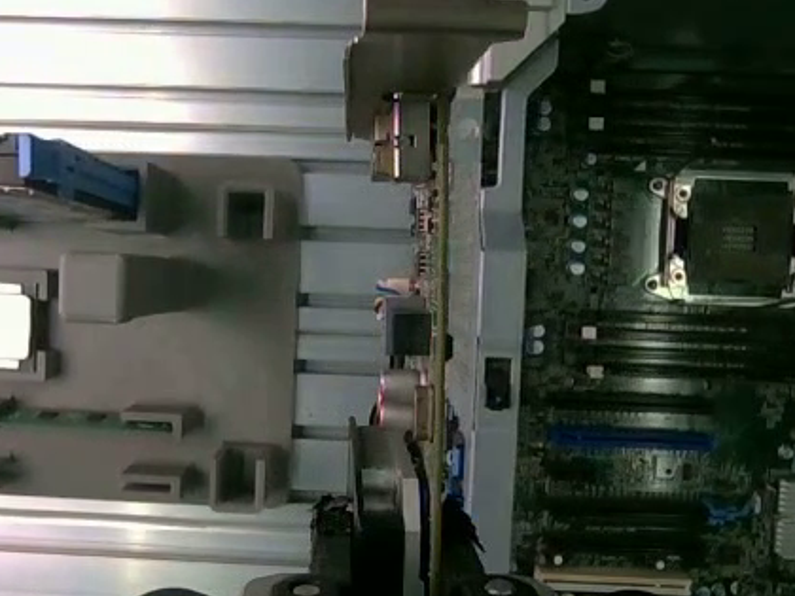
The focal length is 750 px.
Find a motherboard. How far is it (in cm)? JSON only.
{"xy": [742, 451], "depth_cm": 42.3}
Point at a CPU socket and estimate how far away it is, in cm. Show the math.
Location: (733, 227)
Edges: (729, 303), (736, 171)
Apparent size = sqrt((736 - 729)^2 + (303 - 171)^2) = 132 px
Actual size: about 7.4 cm
Distance = focal length * actual size / apparent size = 750 * 7.4 / 132 = 42.0 cm
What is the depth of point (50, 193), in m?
0.311
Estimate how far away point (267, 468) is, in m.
0.412
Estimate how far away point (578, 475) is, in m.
0.427
